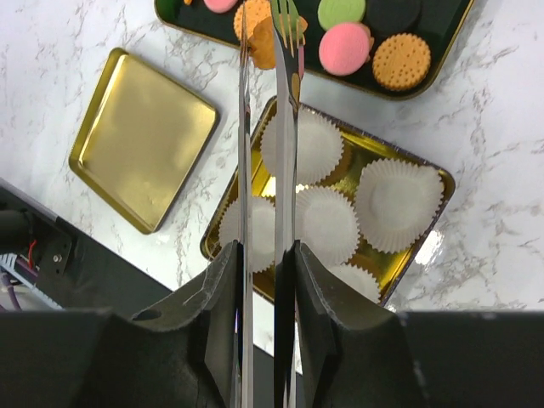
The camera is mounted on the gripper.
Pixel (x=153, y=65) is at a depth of 40.5 centimeters.
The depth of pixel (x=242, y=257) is 13.6 centimeters.
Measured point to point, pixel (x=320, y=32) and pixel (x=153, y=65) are 20.8 centimeters apart.
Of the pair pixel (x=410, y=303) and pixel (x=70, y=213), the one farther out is pixel (x=70, y=213).
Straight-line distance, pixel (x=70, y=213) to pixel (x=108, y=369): 50.7 centimeters.
